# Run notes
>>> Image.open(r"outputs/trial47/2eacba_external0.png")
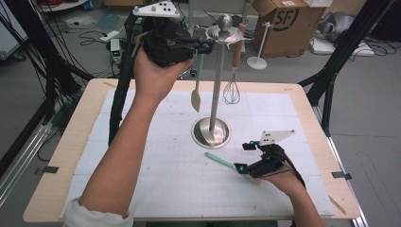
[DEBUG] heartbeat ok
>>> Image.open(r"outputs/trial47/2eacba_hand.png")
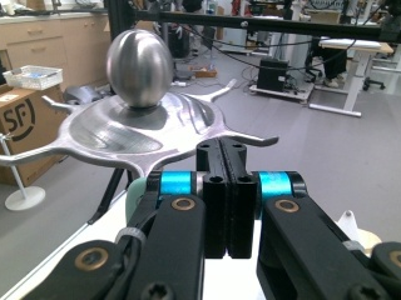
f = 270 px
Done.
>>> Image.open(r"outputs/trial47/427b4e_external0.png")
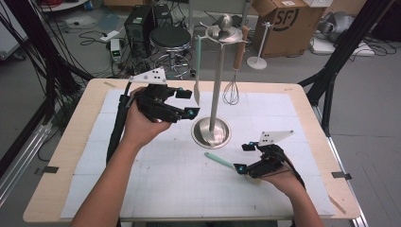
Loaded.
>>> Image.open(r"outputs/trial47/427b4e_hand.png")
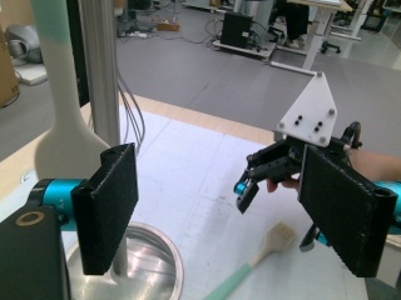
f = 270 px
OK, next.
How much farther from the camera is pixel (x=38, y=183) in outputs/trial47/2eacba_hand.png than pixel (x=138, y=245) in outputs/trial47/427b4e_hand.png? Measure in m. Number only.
1.32
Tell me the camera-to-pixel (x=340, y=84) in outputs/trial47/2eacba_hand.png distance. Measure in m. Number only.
3.57
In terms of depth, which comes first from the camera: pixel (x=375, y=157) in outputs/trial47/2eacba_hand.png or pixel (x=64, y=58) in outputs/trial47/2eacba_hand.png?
pixel (x=375, y=157) in outputs/trial47/2eacba_hand.png
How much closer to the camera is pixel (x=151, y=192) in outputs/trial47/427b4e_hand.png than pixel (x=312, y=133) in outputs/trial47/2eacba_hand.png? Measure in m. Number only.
2.00
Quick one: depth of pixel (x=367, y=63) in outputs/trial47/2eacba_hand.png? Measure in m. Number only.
2.70
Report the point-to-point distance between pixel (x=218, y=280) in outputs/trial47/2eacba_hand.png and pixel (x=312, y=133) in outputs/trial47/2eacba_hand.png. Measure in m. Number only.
2.21
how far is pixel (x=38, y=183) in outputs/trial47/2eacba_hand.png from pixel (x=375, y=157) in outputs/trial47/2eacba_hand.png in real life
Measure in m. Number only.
2.42
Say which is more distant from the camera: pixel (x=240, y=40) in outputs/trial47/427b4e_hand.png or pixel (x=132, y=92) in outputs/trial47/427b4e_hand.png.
pixel (x=240, y=40) in outputs/trial47/427b4e_hand.png
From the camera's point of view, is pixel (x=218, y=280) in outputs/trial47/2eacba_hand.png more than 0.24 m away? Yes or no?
Yes.
